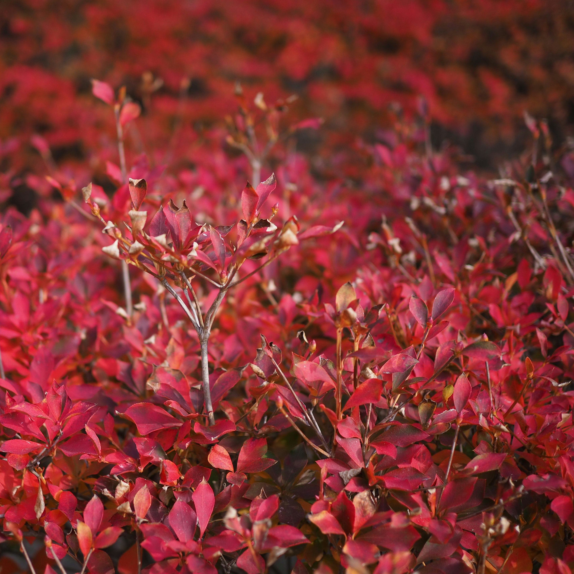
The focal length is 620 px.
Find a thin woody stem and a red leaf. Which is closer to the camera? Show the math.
Thin woody stem: at (123, 182), depth ~ 45.1 cm
Red leaf: at (203, 504), depth ~ 28.3 cm
Depths: 28.3 < 45.1
Closer to the camera: red leaf
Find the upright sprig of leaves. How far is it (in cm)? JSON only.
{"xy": [198, 254], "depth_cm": 28.0}
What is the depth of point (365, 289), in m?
0.398
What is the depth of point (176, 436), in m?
0.324
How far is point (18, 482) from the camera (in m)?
0.319
